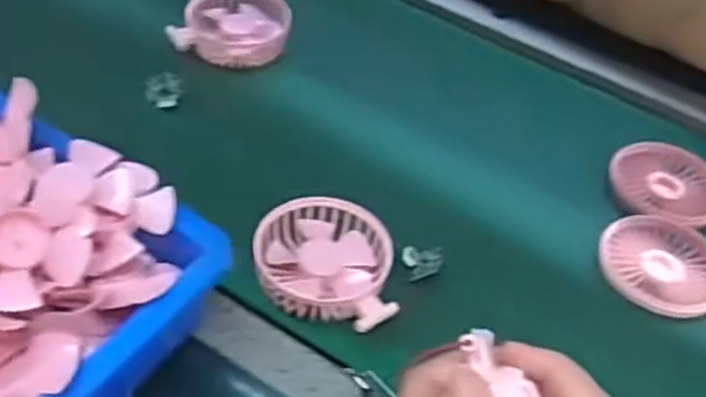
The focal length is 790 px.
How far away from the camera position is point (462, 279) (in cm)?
56.6

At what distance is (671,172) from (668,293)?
140 millimetres

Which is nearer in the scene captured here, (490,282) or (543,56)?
(490,282)

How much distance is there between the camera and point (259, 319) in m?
0.501

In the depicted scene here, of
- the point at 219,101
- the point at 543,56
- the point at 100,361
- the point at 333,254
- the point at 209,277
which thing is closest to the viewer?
the point at 100,361

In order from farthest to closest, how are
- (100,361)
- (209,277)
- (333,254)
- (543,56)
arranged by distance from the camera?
(543,56) > (333,254) > (209,277) > (100,361)

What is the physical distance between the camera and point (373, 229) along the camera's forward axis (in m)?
0.543

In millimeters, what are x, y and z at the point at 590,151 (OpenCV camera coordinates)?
(211, -42, 715)

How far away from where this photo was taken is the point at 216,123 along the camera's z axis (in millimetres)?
653

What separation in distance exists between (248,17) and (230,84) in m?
0.077

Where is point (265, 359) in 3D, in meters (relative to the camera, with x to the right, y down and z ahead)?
(-0.054, 0.099, 0.482)

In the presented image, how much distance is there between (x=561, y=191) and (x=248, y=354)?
0.342 meters

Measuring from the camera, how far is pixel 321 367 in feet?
1.586

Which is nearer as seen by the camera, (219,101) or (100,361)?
(100,361)

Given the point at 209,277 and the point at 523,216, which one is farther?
the point at 523,216

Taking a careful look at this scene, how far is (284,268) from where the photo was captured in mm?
528

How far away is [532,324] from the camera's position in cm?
56.0

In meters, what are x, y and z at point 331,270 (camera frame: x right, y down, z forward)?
(-0.014, 0.048, 0.522)

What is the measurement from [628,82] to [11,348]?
1.914 feet

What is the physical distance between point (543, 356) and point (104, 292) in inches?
8.91

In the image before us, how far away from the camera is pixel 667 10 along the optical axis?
72.6 centimetres

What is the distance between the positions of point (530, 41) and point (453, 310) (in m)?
0.334

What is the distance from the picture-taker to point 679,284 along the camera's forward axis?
0.563 m
